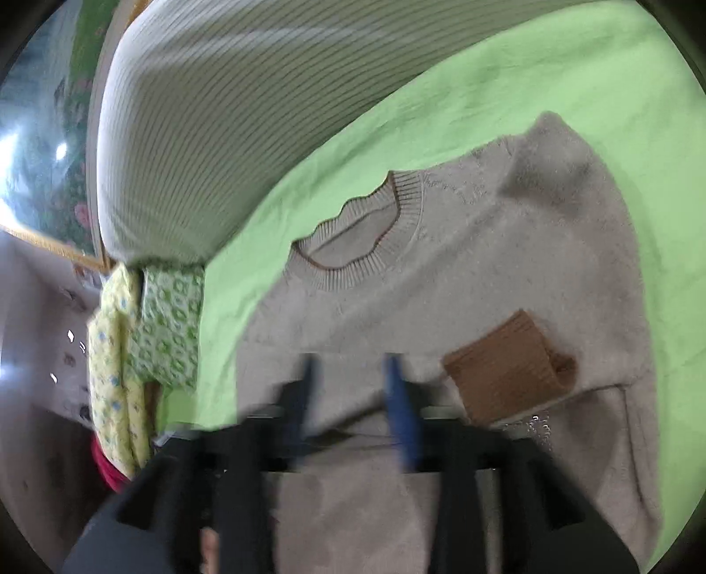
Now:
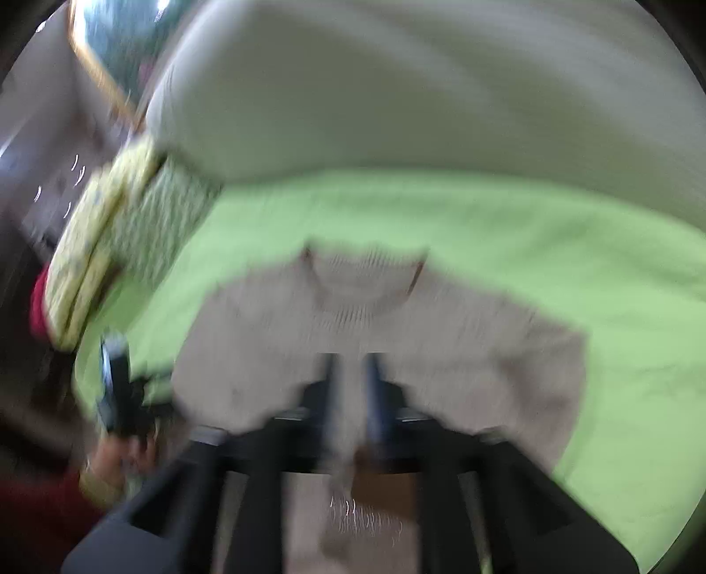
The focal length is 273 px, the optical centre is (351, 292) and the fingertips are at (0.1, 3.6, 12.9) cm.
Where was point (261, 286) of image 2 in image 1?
[278, 306]
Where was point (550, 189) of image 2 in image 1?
[448, 60]
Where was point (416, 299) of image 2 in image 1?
[409, 211]
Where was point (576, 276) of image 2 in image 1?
[518, 97]
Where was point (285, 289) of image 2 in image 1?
[298, 293]
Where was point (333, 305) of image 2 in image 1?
[345, 270]
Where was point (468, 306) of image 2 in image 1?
[453, 181]
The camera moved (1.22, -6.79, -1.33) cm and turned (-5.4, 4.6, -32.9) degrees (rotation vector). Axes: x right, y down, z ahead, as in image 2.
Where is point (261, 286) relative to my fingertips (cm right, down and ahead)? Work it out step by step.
Match in image 1: (278, 306)
Lens distortion: small
Without the rotation = (278, 306) rotated by (5.4, -4.6, 32.9) degrees = (266, 232)
Disparity in y = 232 - 286 = -54 px
Pixels from centre = 232 - 292 = -60 px
Depth = (focal length * move down - pixels from centre * move ahead) / disparity = (273 * (-6.79) - (-60) * (-1.33)) / (-54) = (-1853.67 - 79.8) / (-54) = -1933.47 / (-54) = 35.8 cm
Right of the camera ~ -12.2 cm
Down from the camera ~ -0.8 cm
From the fingertips = (right, down, depth) - fingertips = (-12.2, -0.8, 35.8) - (0.1, 3.6, 12.9) = (-12.3, -4.4, 22.9) cm
Between the fingers? no
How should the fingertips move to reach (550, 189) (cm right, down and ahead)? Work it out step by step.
Match in image 1: (448, 60)
Lens distortion: too large to triangulate
Depth by eye ~ 19.2 cm
Right of the camera ~ 18.8 cm
Down from the camera ~ -9.7 cm
From the fingertips = (right, down, depth) - fingertips = (18.8, -9.7, 19.2) - (0.1, 3.6, 12.9) = (18.7, -13.3, 6.3) cm
Between the fingers? no
